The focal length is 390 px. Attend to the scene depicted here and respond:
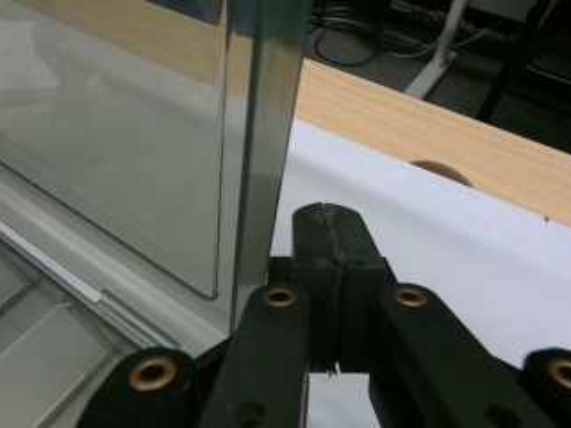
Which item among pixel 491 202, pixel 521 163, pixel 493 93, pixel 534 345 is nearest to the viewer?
pixel 534 345

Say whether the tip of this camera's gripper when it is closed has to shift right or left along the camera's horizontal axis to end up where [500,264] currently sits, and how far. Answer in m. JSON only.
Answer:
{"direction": "right", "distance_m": 0.086}

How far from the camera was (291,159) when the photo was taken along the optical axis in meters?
0.213

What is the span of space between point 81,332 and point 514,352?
0.156 metres

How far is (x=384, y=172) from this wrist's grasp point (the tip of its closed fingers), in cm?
10.9

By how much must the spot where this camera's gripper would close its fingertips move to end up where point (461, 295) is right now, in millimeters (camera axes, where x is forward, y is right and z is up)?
(51, 64, -28)

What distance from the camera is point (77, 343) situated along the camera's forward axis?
124 mm

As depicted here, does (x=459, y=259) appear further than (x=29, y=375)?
Yes

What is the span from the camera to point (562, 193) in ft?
0.779

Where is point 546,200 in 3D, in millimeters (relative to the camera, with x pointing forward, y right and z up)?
(234, 160, 8)

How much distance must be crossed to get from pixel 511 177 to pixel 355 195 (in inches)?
4.69

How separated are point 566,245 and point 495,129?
0.122 meters

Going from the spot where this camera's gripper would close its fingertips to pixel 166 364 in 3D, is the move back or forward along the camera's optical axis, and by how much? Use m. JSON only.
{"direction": "back", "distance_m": 0.056}

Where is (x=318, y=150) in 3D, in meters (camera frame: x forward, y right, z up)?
(0.218, 0.019, 0.036)

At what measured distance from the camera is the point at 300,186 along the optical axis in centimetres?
20.0

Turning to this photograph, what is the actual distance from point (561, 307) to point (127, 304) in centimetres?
16.8

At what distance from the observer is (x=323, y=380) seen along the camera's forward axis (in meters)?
0.140

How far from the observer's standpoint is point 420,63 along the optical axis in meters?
1.531

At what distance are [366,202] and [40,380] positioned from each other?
149 millimetres

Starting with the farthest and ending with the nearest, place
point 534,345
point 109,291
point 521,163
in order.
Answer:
point 521,163 → point 534,345 → point 109,291

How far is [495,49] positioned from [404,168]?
1.786 meters

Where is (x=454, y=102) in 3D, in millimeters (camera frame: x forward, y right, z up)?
(1382, 607, 401)

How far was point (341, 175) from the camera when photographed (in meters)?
0.206

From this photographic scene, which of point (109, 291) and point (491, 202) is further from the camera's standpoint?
point (491, 202)

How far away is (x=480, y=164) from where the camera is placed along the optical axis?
25.1cm

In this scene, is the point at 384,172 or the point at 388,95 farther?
the point at 388,95

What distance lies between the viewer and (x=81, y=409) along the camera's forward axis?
13.1cm
